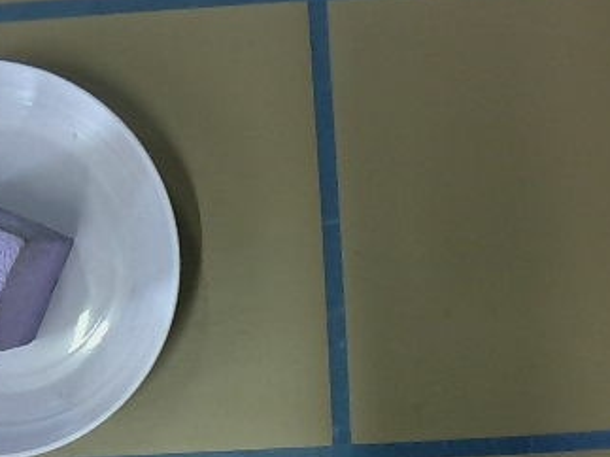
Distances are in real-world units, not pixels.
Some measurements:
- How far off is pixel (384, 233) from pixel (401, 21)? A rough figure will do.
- About 106 mm.
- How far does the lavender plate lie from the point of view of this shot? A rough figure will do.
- About 448 mm.
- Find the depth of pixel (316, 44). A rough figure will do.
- About 450 mm.
